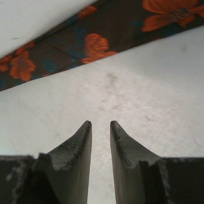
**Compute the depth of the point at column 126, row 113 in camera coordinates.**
Somewhere near 0.200 metres.

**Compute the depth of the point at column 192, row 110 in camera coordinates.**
Somewhere near 0.170 metres.

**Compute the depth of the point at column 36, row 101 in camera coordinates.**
Somewhere near 0.245 metres.

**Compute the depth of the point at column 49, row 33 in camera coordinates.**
Somewhere near 0.189 metres.

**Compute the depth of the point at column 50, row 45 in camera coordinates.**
Somewhere near 0.189 metres.

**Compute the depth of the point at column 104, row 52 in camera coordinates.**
Somewhere near 0.174 metres.

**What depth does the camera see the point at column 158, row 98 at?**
Maybe 0.179 metres.

